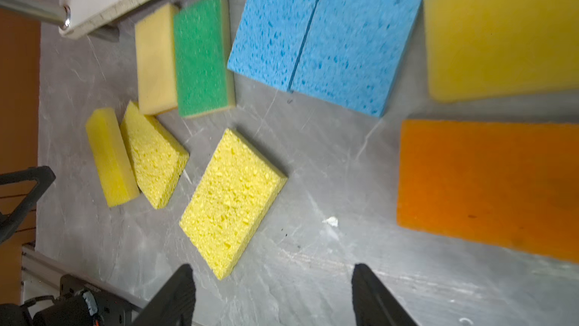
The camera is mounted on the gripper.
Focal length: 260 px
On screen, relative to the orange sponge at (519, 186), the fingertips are lower.
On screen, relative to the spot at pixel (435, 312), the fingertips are higher.
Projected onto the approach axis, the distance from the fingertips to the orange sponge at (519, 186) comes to 50 mm.
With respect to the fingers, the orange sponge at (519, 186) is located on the right.
